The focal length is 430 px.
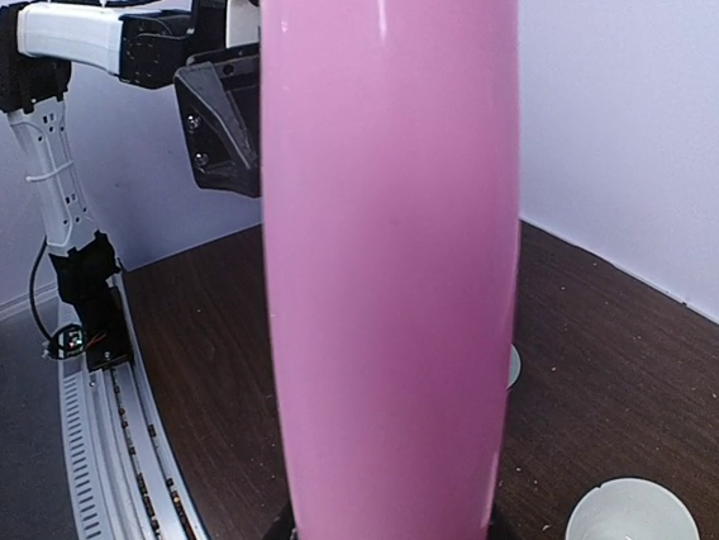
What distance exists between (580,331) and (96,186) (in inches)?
32.21

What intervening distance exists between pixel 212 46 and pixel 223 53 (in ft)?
0.301

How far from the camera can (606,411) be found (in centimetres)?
40.4

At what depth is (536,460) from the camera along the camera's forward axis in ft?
1.205

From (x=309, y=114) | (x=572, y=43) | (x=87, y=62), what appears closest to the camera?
(x=309, y=114)

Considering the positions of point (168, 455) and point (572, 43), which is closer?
point (168, 455)

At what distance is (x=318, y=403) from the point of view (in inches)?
2.18

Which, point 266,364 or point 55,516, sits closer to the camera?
point 55,516

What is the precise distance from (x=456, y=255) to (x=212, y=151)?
7.13 inches

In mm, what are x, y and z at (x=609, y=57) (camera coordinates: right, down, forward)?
(400, -349, 556)

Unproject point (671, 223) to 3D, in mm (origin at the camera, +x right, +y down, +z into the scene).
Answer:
(496, -77, 556)

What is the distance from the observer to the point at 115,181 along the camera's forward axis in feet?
2.249

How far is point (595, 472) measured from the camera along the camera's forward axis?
1.128ft

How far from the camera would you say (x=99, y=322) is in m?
0.535

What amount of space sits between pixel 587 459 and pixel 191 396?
0.440m

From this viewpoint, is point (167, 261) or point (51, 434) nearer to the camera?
point (51, 434)

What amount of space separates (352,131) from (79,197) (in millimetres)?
547

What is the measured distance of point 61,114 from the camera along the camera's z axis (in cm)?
40.1

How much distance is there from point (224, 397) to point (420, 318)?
46.5 cm

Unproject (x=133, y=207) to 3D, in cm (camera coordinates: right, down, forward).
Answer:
(-42.2, -11.7, 72.1)

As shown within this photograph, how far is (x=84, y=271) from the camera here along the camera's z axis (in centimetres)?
48.2

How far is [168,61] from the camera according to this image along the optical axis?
0.871 feet

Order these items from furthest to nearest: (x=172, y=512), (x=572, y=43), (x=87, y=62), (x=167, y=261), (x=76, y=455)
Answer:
(x=167, y=261) → (x=572, y=43) → (x=76, y=455) → (x=172, y=512) → (x=87, y=62)
